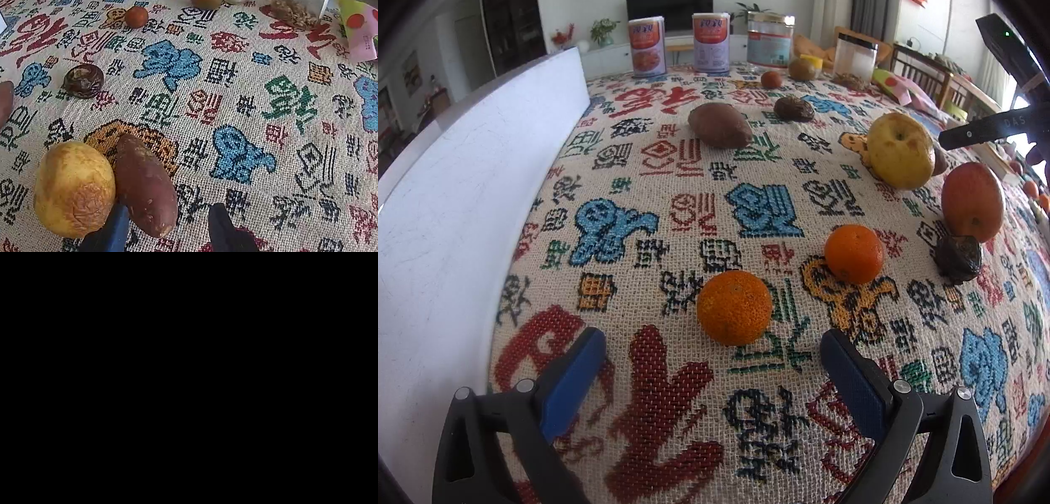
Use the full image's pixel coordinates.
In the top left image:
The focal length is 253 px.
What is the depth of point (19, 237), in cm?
18.5
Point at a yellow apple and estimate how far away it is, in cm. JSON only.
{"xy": [75, 188], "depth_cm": 14.5}
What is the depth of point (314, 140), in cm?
20.8
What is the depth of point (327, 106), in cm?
22.7
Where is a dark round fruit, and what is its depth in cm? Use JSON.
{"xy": [83, 81], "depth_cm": 23.8}
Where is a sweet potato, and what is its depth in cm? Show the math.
Position in the image: (147, 183)
Endpoints: (118, 199), (167, 172)
Apparent size = √((167 − 118)² + (199 − 172)²) = 56 px
Actual size ≈ 3.8 cm
Distance = focal length × actual size ÷ apparent size = 253 × 3.8 ÷ 56 = 17.2 cm
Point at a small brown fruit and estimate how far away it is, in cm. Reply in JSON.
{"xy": [137, 17], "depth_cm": 28.9}
